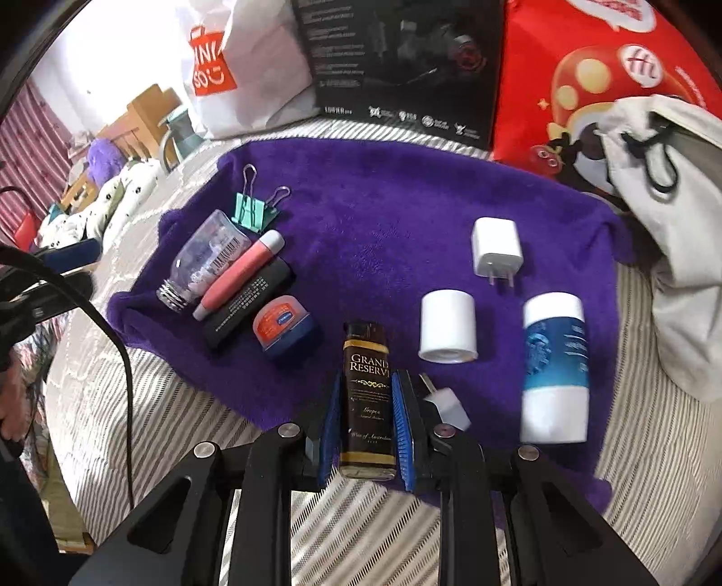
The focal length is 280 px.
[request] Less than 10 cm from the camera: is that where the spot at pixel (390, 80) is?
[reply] Nope
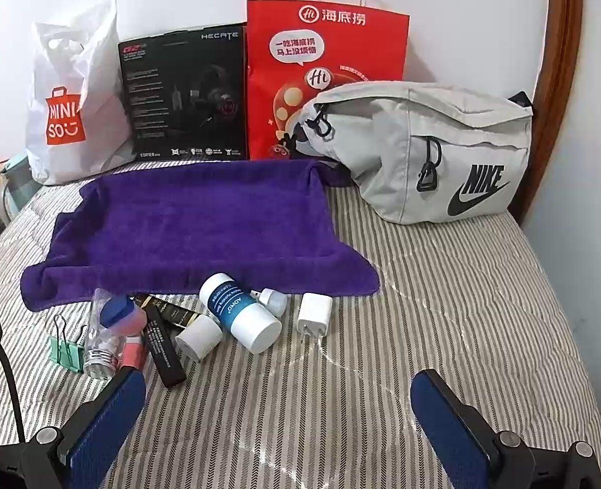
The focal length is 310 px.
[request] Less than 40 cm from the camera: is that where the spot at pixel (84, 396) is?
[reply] Yep
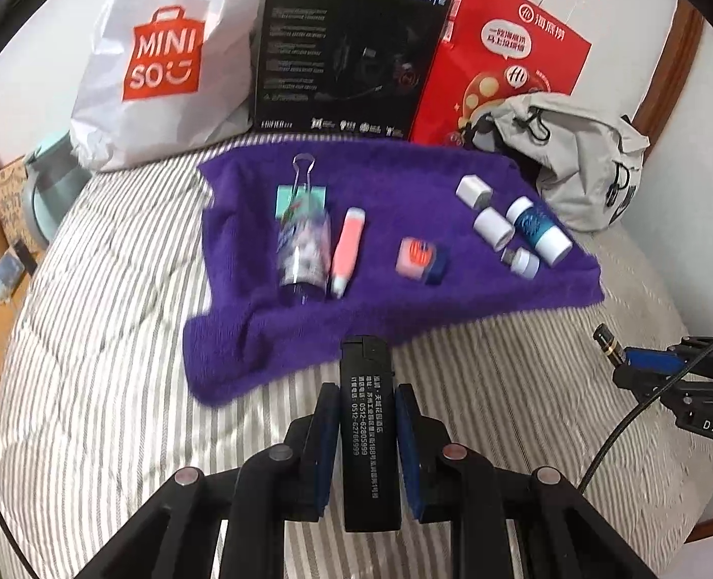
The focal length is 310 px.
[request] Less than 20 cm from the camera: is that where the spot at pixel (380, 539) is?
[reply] Yep
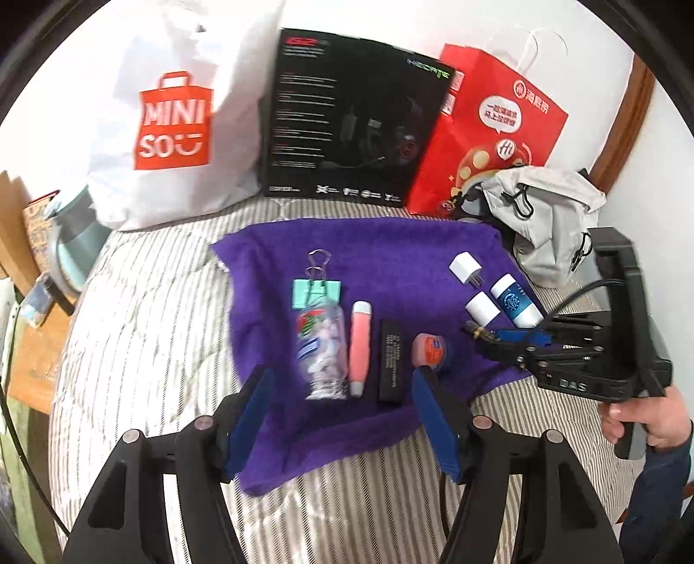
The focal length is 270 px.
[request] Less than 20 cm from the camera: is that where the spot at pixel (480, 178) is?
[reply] Nope
